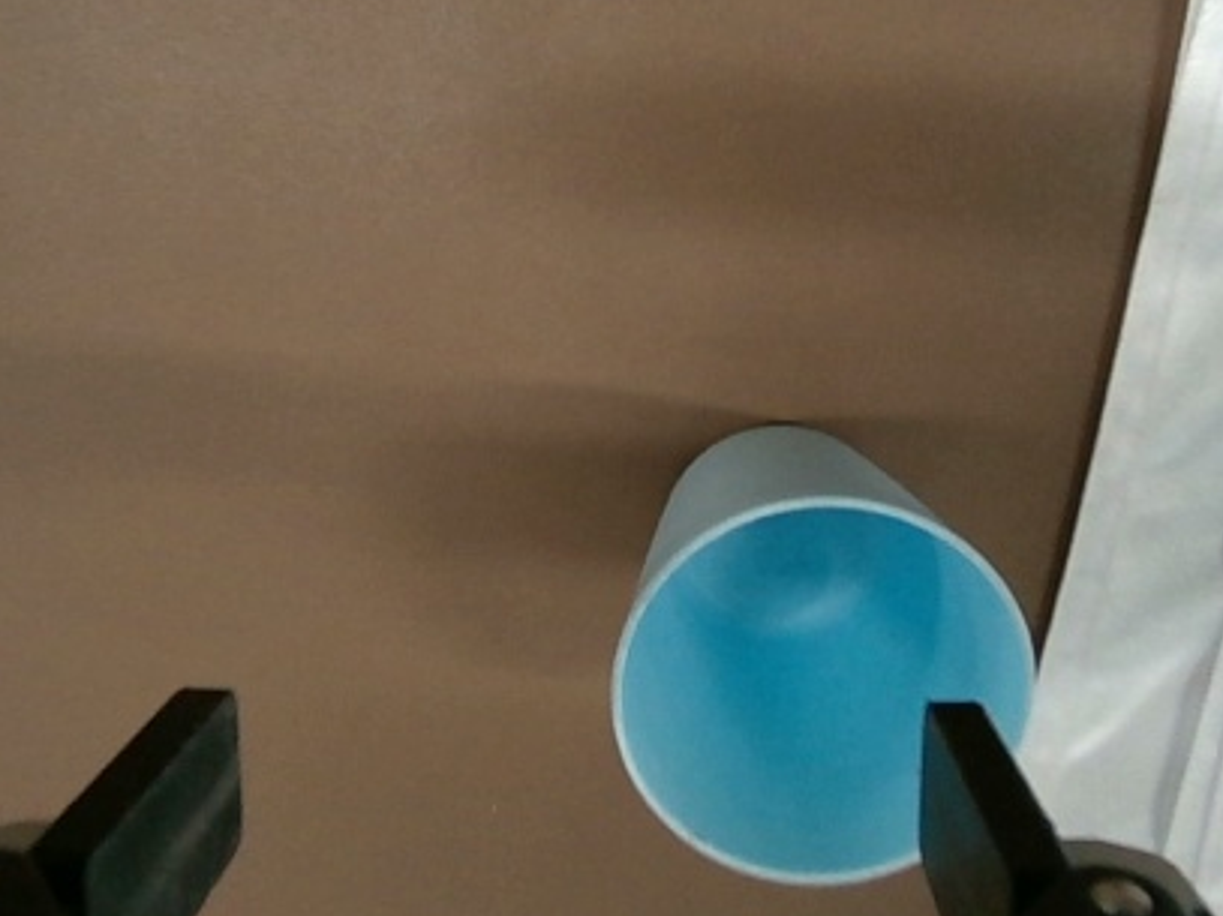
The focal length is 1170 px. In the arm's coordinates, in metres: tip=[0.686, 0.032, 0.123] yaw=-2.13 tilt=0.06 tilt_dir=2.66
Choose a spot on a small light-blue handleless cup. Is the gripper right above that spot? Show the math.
Small light-blue handleless cup: at (809, 602)
Where the gripper would land: (612, 487)
Gap right in the image: about 0.049 m
Gap up in the image: about -0.029 m
Image right, in the arm's axes = (cos(yaw), sin(yaw)) = (cos(-2.13), sin(-2.13)) = (-0.531, -0.848)
Image up, in the arm's axes = (-sin(yaw), cos(yaw)) = (0.848, -0.531)
Move = gap right * image right + gap up * image up = 0.049 * (-0.531, -0.848) + (-0.029) * (0.848, -0.531) = (-0.051, -0.026) m
Goal = tip + move = (0.686, 0.032) + (-0.051, -0.026) = (0.635, 0.006) m
Length of the move = sqrt((-0.051)^2 + (-0.026)^2) = 0.057 m
Lined up (within 0.02 m)? 0.057 >= 0.02, so no
